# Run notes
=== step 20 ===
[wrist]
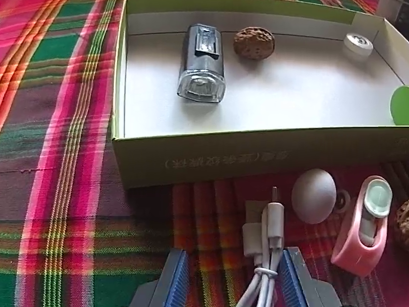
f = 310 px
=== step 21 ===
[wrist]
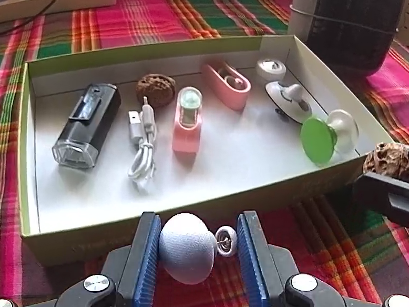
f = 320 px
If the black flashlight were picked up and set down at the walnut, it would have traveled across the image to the right.
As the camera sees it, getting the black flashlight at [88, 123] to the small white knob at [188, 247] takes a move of 6.6 centimeters to the right, 4.6 centimeters down and 9.3 centimeters back.
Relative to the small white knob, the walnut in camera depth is farther.
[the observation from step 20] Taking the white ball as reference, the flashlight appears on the left side in the photo.
